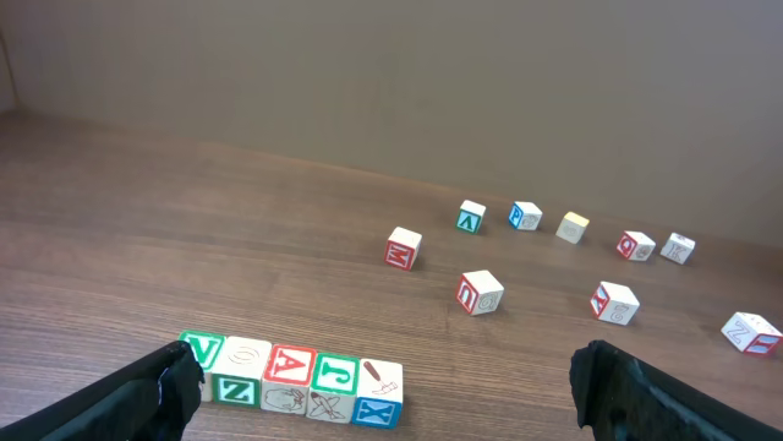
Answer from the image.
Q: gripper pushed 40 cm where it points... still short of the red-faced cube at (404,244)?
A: No.
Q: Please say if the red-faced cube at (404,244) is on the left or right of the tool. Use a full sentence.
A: Relative to my fingers, the red-faced cube at (404,244) is on my right.
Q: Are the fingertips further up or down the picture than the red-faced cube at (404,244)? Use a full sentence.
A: In the picture, the fingertips appear further down.
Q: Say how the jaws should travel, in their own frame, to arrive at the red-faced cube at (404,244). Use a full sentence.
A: The TCP reaches the red-faced cube at (404,244) after a tool-frame translation of 1.2 cm to the right, 12.7 cm down and 28.4 cm forward.
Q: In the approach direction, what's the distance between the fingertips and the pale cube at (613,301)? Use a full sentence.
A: The fingertips would draw even with the pale cube at (613,301) after a forward move of 24.7 cm.
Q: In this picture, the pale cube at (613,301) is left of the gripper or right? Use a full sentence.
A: Compared with the jaws, the pale cube at (613,301) is off to the right.
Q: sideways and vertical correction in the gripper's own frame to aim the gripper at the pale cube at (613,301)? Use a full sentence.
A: The alignment correction needed for the pale cube at (613,301) in the tool frame is 22.0 cm to the right and 17.2 cm down.
